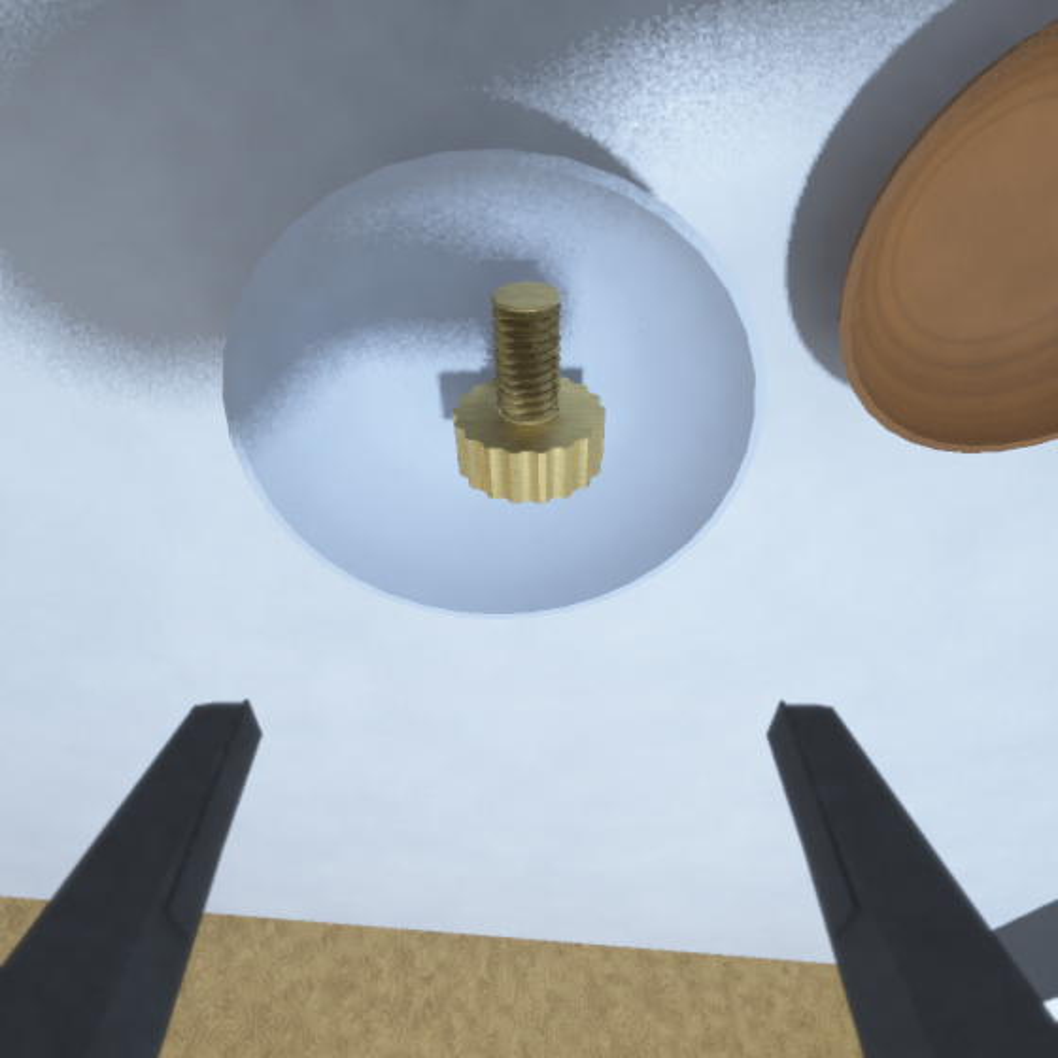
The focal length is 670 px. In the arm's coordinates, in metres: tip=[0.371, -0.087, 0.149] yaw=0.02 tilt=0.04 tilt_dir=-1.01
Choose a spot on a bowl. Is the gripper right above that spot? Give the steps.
Bowl: at (416, 337)
Going straight down, the gripper lands at: (510, 375)
Gap right in the picture ≈ -0.030 m
Gap up in the picture ≈ -0.003 m
Picture right, in the arm's axes = (cos(yaw), sin(yaw)) = (cos(0.02), sin(0.02)) = (1.000, 0.020)
Picture up, in the arm's axes = (-sin(yaw), cos(yaw)) = (-0.020, 1.000)
Move = gap right · picture right + gap up · picture up = -0.030 · (1.000, 0.020) + (-0.003) · (-0.020, 1.000) = (-0.030, -0.004) m
New position = tip + move = (0.371, -0.087) + (-0.030, -0.004) = (0.341, -0.091) m
Length of the move = √((-0.030)² + (-0.004)²) = 0.030 m
Lined up (within 0.02 m)? 0.030 ≥ 0.02, so no
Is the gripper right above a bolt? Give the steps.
Bolt: at (528, 410)
Going straight down, the gripper lands at: (510, 375)
Gap right in the picture ≈ 0.006 m
Gap up in the picture ≈ -0.011 m
Picture right, in the arm's axes = (cos(yaw), sin(yaw)) = (cos(0.02), sin(0.02)) = (1.000, 0.020)
Picture up, in the arm's axes = (-sin(yaw), cos(yaw)) = (-0.020, 1.000)
Move = gap right · picture right + gap up · picture up = 0.006 · (1.000, 0.020) + (-0.011) · (-0.020, 1.000) = (0.006, -0.011) m
New position = tip + move = (0.371, -0.087) + (0.006, -0.011) = (0.377, -0.098) m
Length of the move = √(0.006² + (-0.011)²) = 0.013 m
Lined up (within 0.02 m)? 0.013 < 0.02, so yes
